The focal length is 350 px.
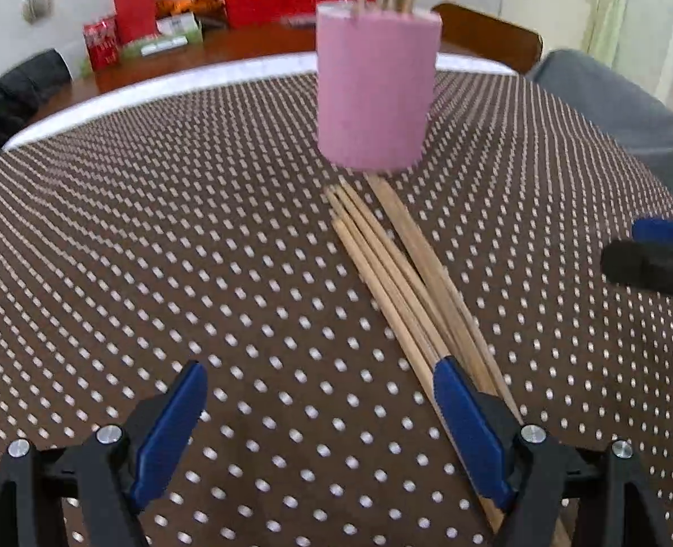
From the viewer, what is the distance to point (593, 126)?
0.358 m

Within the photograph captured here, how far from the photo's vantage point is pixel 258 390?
0.444 feet

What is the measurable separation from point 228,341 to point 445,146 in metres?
0.225

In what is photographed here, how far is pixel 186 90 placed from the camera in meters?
0.344

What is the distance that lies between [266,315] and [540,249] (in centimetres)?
17.0

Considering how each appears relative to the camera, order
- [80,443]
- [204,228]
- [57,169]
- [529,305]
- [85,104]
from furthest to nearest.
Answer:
1. [85,104]
2. [57,169]
3. [204,228]
4. [529,305]
5. [80,443]

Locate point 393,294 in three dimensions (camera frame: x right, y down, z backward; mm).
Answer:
(27, 10, -164)

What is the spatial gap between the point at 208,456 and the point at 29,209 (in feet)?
0.853

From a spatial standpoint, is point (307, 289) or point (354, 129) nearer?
point (307, 289)

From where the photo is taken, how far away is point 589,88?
429 millimetres

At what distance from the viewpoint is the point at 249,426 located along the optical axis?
124mm

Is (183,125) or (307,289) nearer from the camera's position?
(307,289)

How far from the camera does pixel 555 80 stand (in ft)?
1.598

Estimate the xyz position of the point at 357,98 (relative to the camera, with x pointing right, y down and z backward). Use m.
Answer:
(0.014, -0.107, -0.194)

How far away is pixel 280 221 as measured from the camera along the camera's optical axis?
19.8 centimetres

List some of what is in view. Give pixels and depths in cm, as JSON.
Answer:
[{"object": "brown dotted tablecloth", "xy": [146, 256], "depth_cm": 17.6}, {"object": "pink cup", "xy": [375, 86], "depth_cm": 18.5}]

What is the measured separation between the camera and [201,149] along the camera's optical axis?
25.1 centimetres

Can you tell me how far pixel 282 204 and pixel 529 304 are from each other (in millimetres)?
154
